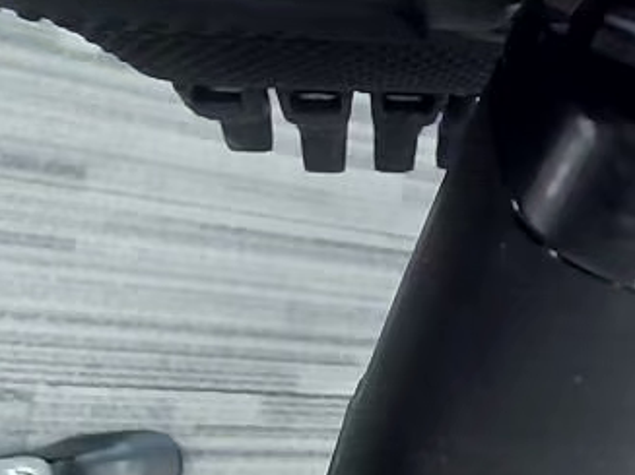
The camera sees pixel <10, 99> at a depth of 61 centimetres.
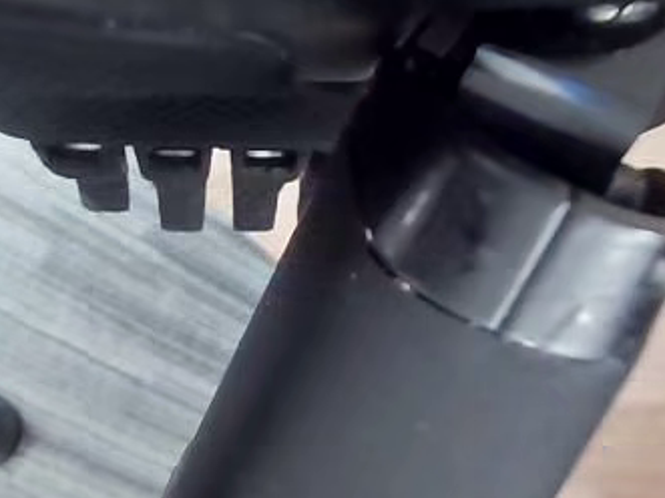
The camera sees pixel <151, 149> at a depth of 10 centimetres.
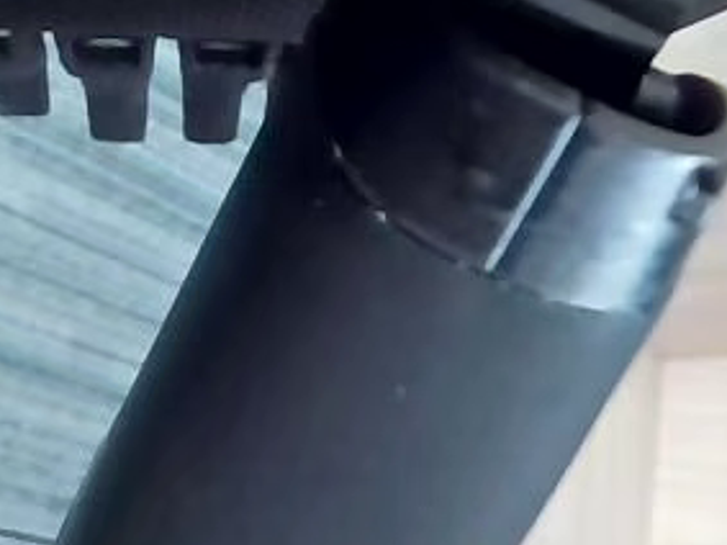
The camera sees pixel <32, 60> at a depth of 13 centimetres.
